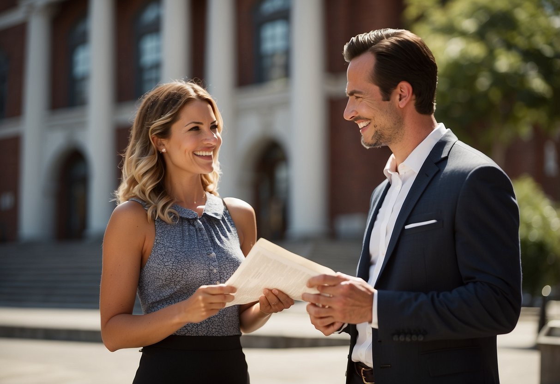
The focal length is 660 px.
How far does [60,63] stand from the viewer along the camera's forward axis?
3000cm

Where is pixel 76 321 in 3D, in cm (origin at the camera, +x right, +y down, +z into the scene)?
(-353, 224, 1152)

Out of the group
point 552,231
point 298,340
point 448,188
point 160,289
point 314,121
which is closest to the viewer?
point 448,188

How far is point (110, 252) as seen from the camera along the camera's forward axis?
9.00 feet

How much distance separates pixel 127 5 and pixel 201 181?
26.7m

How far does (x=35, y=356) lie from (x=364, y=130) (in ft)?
24.7

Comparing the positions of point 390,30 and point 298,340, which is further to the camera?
point 298,340

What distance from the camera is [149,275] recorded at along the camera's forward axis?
2.83 meters

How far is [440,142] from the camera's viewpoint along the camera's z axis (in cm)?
263

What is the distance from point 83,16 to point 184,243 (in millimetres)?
28892

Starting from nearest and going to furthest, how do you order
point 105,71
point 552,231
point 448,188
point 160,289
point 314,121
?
point 448,188 < point 160,289 < point 552,231 < point 314,121 < point 105,71

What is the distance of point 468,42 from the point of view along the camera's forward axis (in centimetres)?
1541

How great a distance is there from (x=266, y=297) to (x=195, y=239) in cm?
46

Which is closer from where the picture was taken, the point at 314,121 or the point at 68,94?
the point at 314,121

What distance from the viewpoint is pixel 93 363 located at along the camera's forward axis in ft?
26.6

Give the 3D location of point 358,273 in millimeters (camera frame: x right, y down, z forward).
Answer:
(333, 344, 2803)

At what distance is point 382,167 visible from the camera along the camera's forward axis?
22047 mm

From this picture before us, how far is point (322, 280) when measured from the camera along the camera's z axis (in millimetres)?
2254

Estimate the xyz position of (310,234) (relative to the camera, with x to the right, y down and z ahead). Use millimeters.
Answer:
(1004, 1406, 21891)

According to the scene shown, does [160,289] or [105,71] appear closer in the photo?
[160,289]

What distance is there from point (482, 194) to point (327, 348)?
6.79 metres

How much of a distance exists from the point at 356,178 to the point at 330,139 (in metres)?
1.71

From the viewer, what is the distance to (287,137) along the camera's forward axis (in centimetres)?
2362
